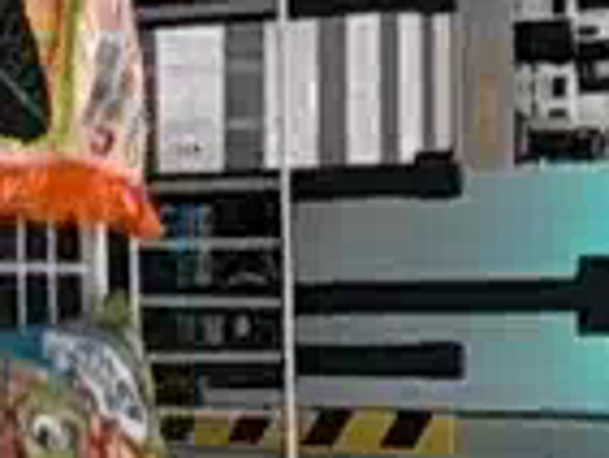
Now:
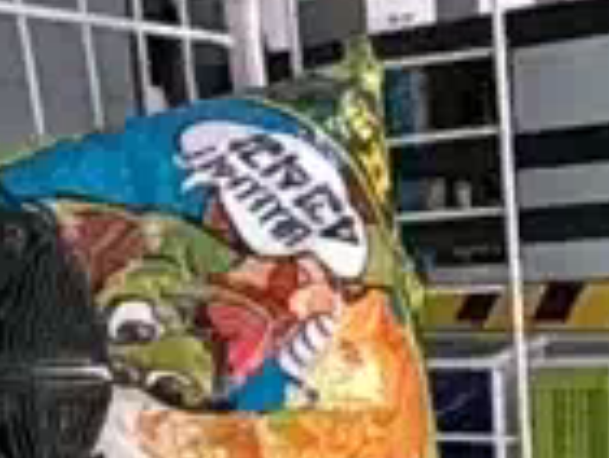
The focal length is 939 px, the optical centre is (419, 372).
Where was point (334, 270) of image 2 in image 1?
moved
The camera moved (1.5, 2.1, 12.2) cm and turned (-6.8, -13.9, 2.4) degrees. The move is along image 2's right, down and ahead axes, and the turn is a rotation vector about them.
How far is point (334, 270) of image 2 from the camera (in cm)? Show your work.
In image 1: it moved, so can't triangulate
Depth by eye ~ 23.4 cm
